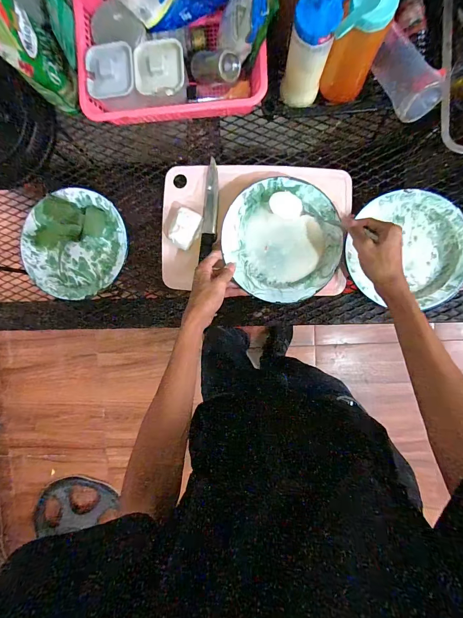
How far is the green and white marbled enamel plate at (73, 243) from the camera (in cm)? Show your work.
Edges: (73, 187), (73, 300)
Physical span: about 22.3 cm
Apparent span = 300 - 187 = 113 px
Focal length: about 310 px
Depth = focal length * physical span / apparent span = 310 * 22.3 / 113 = 61.2 cm
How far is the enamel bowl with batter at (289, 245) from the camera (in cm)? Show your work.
Edges: (282, 175), (282, 303)
Physical span: about 22.5 cm
Apparent span = 303 - 175 = 128 px
Depth = focal length * physical span / apparent span = 310 * 22.5 / 128 = 54.5 cm
